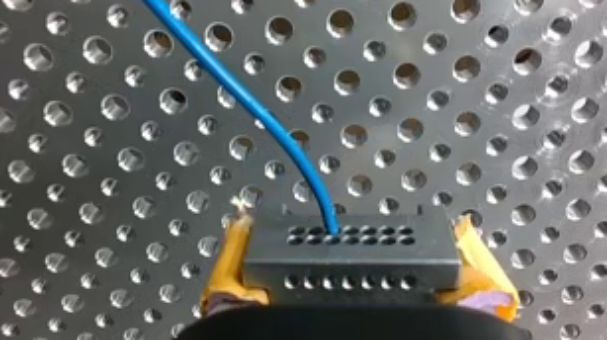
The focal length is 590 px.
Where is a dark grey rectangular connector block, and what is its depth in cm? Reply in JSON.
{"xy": [390, 261], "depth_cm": 11.2}
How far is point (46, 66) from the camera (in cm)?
20.1
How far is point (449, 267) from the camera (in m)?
0.111
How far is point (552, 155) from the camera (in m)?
0.215
